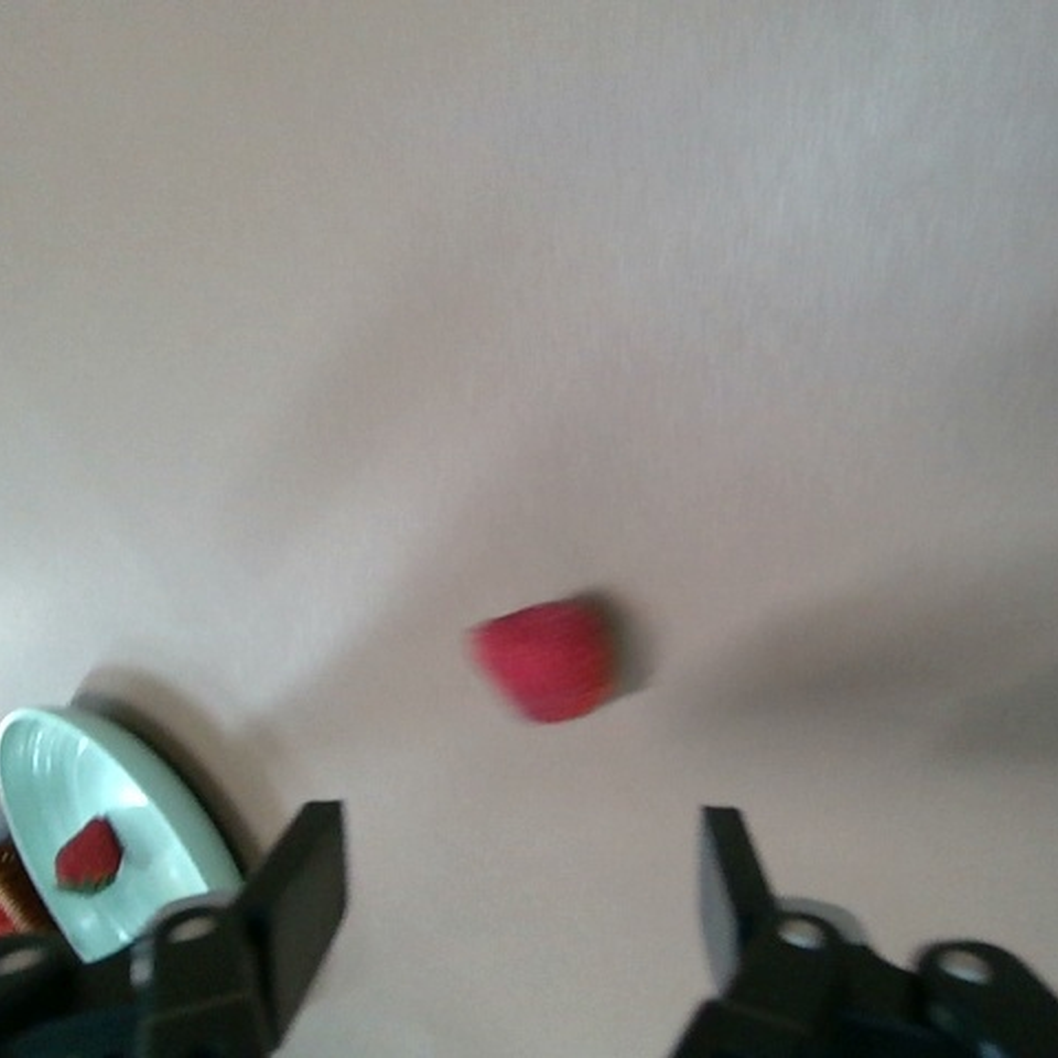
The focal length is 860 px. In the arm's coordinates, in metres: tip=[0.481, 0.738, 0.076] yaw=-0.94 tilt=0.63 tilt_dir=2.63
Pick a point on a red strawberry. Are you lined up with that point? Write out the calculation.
Red strawberry: at (549, 651)
Where the gripper would land if lowered vertically: (693, 677)
Gap right in the image ≈ -0.034 m
Gap up in the image ≈ 0.005 m
Image right, in the arm's axes = (cos(yaw), sin(yaw)) = (cos(-0.94), sin(-0.94)) = (0.590, -0.808)
Image up, in the arm's axes = (-sin(yaw), cos(yaw)) = (0.808, 0.590)
Move = gap right × image right + gap up × image up = -0.034 × (0.590, -0.808) + 0.005 × (0.808, 0.590) = (-0.016, 0.030) m
Goal = tip + move = (0.481, 0.738) + (-0.016, 0.030) = (0.465, 0.768) m
Distance to move = √((-0.016)² + 0.030²) = 0.034 m
Lined up (within 0.02 m)? 0.034 ≥ 0.02, so no
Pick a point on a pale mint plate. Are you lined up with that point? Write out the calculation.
Pale mint plate: at (71, 765)
Where the gripper would land if lowered vertically: (693, 677)
Gap right in the image ≈ -0.346 m
Gap up in the image ≈ -0.153 m
Image right, in the arm's axes = (cos(yaw), sin(yaw)) = (cos(-0.94), sin(-0.94)) = (0.590, -0.808)
Image up, in the arm's axes = (-sin(yaw), cos(yaw)) = (0.808, 0.590)
Move = gap right × image right + gap up × image up = -0.346 × (0.590, -0.808) + (-0.153) × (0.808, 0.590) = (-0.328, 0.189) m
Goal = tip + move = (0.481, 0.738) + (-0.328, 0.189) = (0.153, 0.927) m
Distance to move = √((-0.328)² + 0.189²) = 0.379 m
Lined up (within 0.02 m)? 0.379 ≥ 0.02, so no
